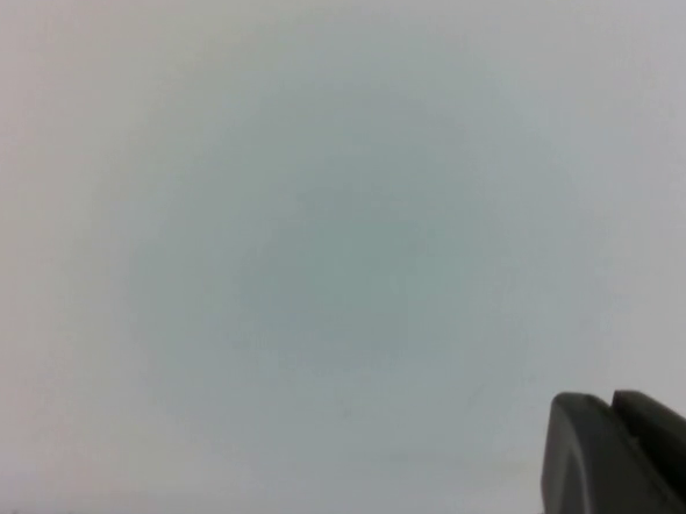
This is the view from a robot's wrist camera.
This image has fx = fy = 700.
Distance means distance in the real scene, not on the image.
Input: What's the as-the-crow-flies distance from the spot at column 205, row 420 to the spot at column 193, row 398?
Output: 0.026 meters
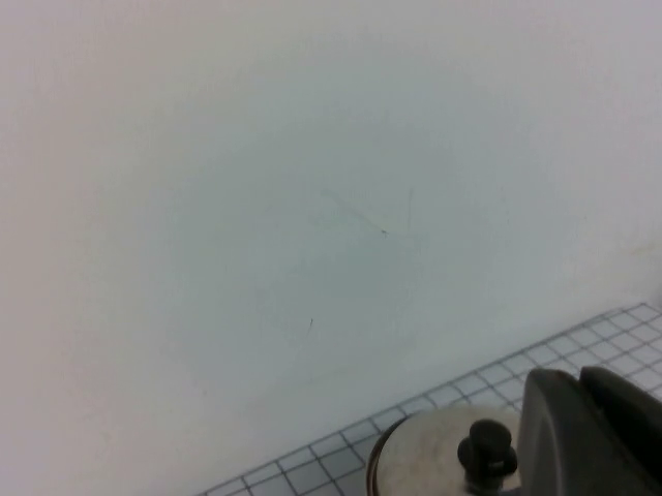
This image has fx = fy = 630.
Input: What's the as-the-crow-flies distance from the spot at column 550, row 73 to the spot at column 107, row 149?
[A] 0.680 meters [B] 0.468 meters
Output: [B] 0.468 meters
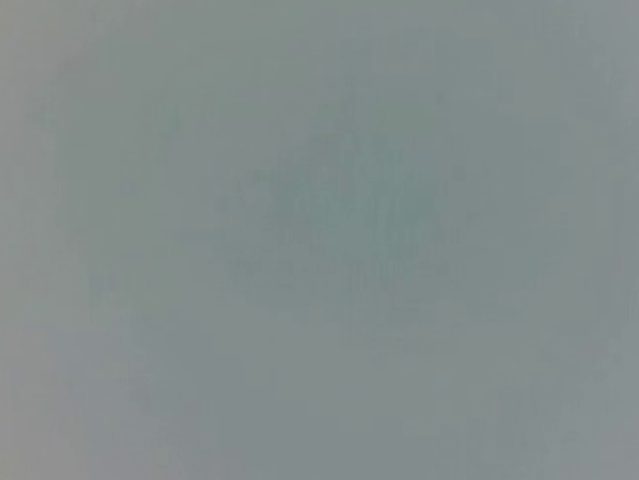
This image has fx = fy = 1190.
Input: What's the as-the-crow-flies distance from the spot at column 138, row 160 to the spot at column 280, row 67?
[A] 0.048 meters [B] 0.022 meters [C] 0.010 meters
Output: [A] 0.048 meters
